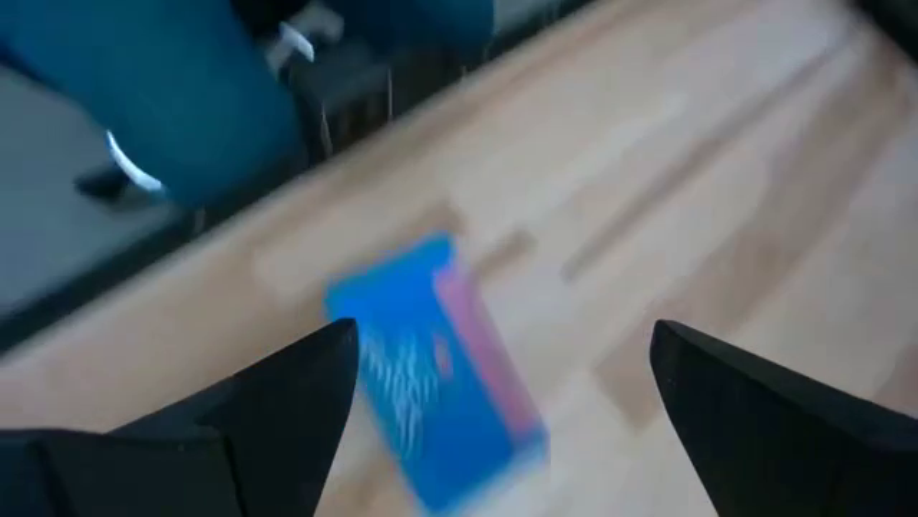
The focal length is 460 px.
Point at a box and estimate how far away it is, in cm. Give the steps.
Location: (438, 375)
Endpoints: (379, 263), (489, 481)
Span in pixels = sqrt((489 - 379)^2 + (481 - 263)^2) = 244 px
Physical span ≈ 6.9 cm
Depth = focal length * physical span / span in pixels = 460 * 6.9 / 244 = 13.0 cm
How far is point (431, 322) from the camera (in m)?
0.135
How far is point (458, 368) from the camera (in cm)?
13.2
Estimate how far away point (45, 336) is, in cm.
22.5
